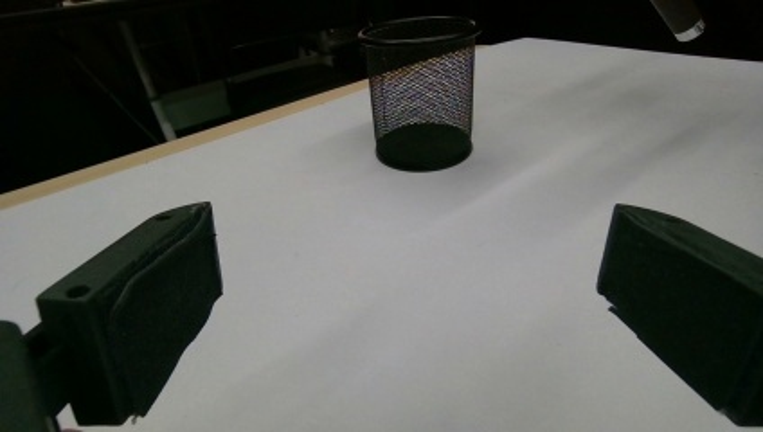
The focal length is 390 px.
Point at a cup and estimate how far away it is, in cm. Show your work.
Position in the image: (420, 89)
Edge pixels: (371, 93), (472, 93)
Apparent size = 472 − 371 = 101 px
Physical size ≈ 7.6 cm
Depth = focal length × physical size ÷ apparent size = 390 × 7.6 ÷ 101 = 29.3 cm
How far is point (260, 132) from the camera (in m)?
0.41
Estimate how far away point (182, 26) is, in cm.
143.8
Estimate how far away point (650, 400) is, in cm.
14.9
